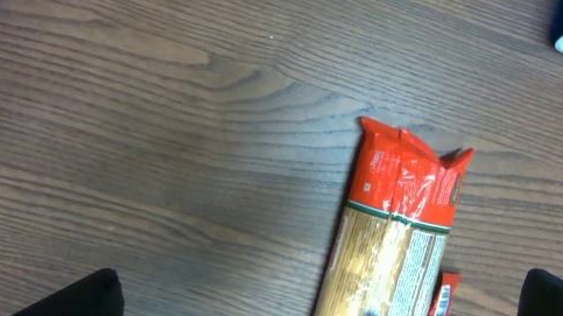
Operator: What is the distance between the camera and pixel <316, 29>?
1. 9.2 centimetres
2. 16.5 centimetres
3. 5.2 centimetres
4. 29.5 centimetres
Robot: 4. 29.5 centimetres
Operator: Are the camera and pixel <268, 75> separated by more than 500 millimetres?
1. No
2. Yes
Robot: 1. No
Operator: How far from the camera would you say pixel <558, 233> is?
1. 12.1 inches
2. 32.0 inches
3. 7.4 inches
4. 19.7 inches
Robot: 1. 12.1 inches
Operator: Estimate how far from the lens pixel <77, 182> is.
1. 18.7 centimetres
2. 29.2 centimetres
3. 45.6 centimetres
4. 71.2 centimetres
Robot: 2. 29.2 centimetres
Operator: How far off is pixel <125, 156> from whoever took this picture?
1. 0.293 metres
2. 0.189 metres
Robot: 1. 0.293 metres
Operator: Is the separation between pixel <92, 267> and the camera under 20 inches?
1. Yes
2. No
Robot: 1. Yes
